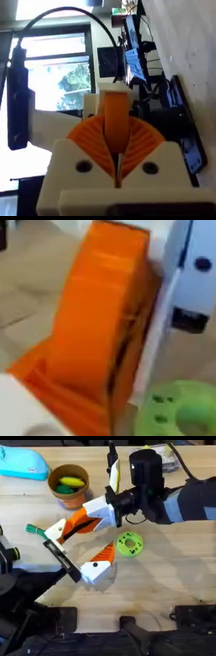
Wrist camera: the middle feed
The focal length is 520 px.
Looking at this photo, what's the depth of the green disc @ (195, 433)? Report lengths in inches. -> about 14.4 in
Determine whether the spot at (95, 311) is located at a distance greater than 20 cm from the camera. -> no
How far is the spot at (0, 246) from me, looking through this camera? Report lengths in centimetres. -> about 26.2 cm
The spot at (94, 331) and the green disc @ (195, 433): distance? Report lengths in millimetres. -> about 266 mm
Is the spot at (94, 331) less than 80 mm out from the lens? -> no
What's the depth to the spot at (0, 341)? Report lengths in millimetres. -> about 413 mm
